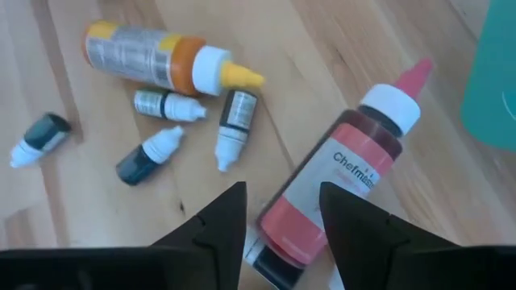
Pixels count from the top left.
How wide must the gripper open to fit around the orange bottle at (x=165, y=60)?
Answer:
about 1.2 inches
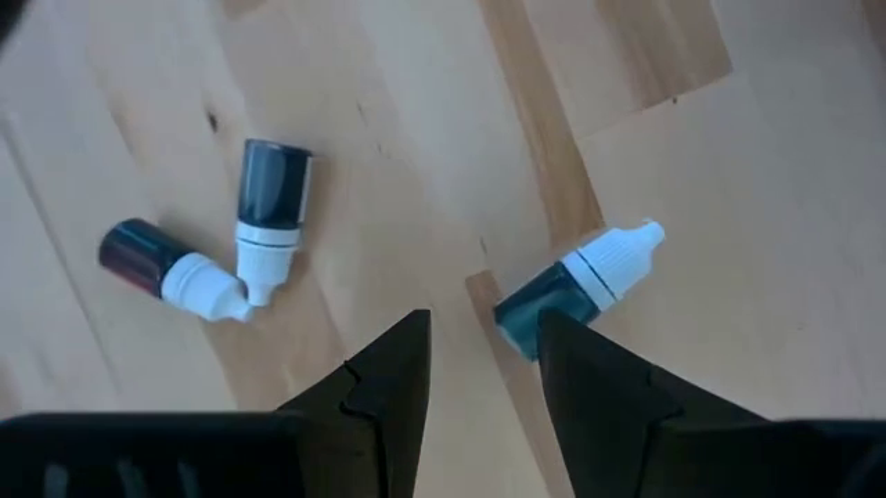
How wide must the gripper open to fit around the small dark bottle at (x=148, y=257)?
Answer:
about 0.7 inches
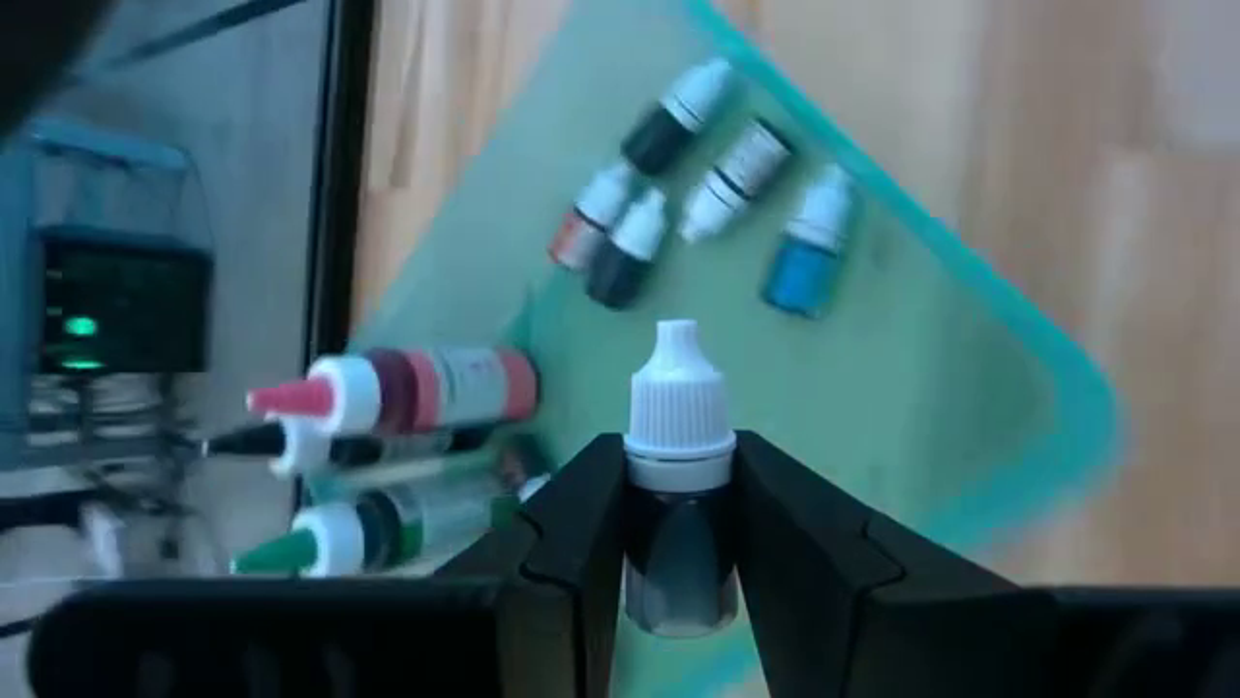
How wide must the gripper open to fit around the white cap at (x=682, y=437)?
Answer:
about 0.6 inches
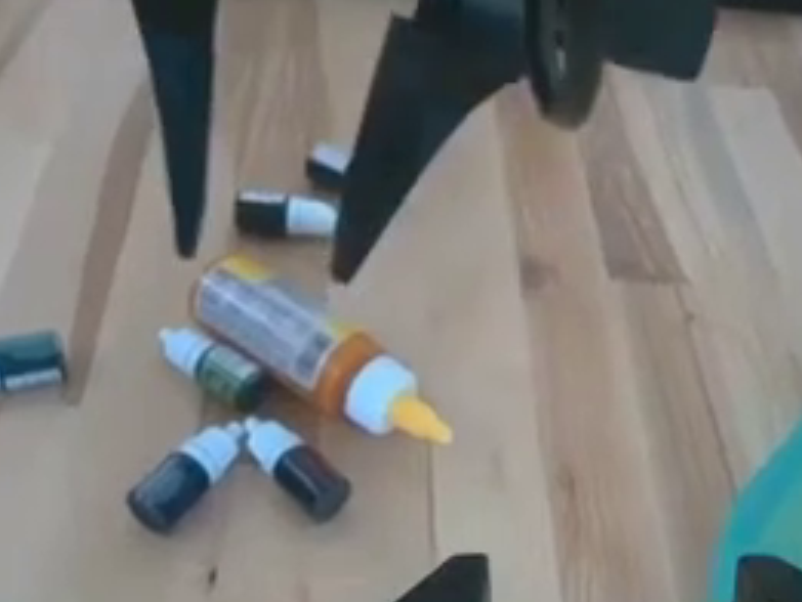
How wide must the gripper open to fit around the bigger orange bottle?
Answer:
about 1.1 inches
